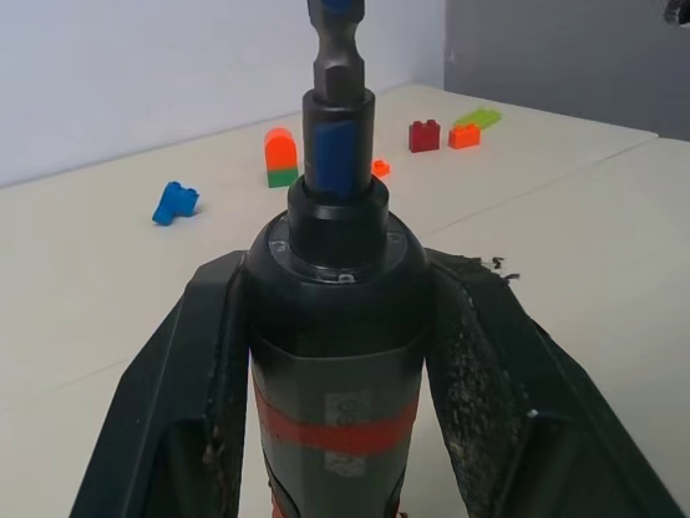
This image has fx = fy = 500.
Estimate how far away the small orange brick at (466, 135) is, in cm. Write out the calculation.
Actual size ≈ 3.6 cm
Endpoints: (449, 139), (479, 133)
Apparent size = √((479 − 449)² + (139 − 133)²) = 31 px
Depth = focal length × actual size ÷ apparent size = 500 × 3.6 ÷ 31 = 58.1 cm
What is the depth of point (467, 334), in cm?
7.1
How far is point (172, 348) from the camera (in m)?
0.067
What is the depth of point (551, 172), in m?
0.487
